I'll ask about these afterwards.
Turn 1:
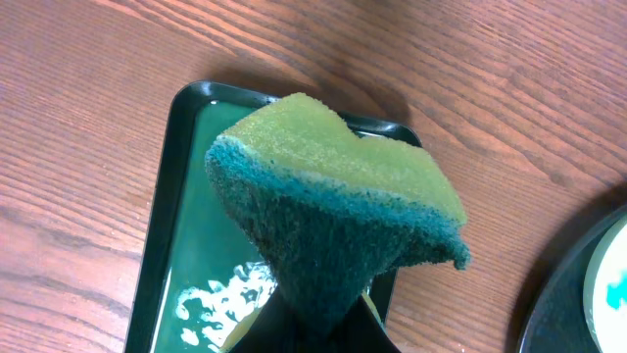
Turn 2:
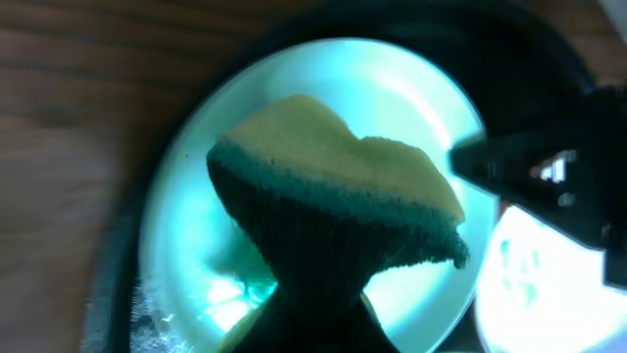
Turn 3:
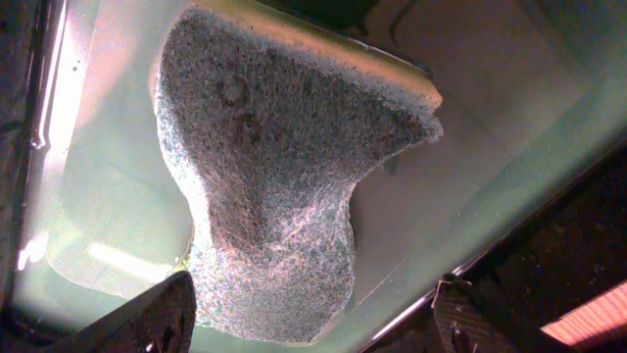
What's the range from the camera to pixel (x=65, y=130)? 10.5 cm
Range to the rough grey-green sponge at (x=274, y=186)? 8.5 cm
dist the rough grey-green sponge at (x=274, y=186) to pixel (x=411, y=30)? 6.0 cm
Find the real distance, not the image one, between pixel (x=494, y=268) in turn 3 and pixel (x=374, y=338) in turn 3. 7.9 cm
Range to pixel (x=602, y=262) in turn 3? 10.3 cm
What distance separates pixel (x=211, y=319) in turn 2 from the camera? 15.4 cm
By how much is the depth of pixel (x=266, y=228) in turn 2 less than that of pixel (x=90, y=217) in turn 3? 5.2 cm
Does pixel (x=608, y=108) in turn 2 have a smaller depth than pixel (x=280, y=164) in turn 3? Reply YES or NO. NO
